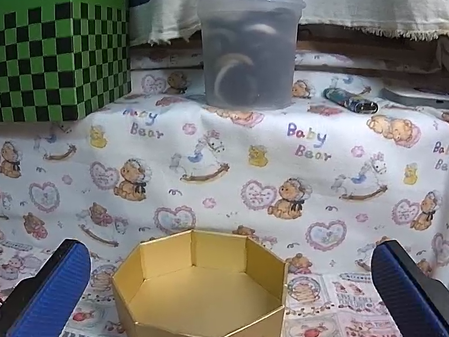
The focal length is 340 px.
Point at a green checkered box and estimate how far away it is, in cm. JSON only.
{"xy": [31, 40], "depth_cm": 22.1}
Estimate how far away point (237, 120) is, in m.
0.25
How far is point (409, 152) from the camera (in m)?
0.25
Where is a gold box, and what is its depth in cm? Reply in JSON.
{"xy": [199, 298], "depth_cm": 24.9}
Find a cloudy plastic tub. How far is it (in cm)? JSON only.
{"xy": [248, 17], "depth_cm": 24.9}
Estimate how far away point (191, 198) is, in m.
0.28
